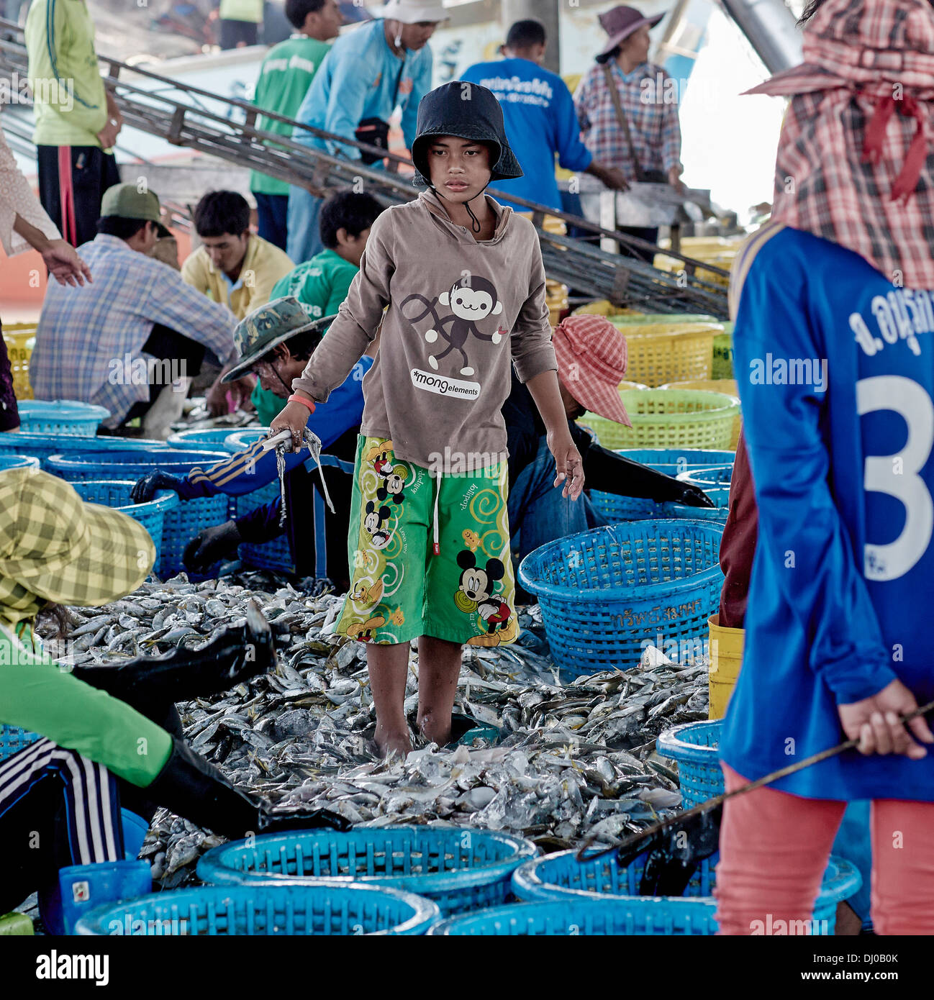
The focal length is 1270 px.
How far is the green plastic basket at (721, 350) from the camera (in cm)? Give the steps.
Endpoints: (723, 322), (725, 379)
Physical size: about 33.2 cm
Size in pixels = sqrt((725 - 723)^2 + (379 - 322)^2) = 57 px
Distance from the camera = focal length * physical size / size in pixels = 1270 * 33.2 / 57 = 739.7 cm
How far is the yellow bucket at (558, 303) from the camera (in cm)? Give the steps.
Endpoints: (552, 279), (552, 328)
Physical size: about 28.6 cm
Size in pixels = 328 - 279 = 49 px
Distance from the camera = focal length * physical size / size in pixels = 1270 * 28.6 / 49 = 741.3 cm
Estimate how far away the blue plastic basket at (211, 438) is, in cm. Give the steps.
Endpoints: (167, 439), (266, 436)
Physical size: about 41.6 cm
Size in pixels = sqrt((266 - 167)^2 + (439 - 436)^2) = 99 px
Distance from the camera = focal length * physical size / size in pixels = 1270 * 41.6 / 99 = 533.7 cm
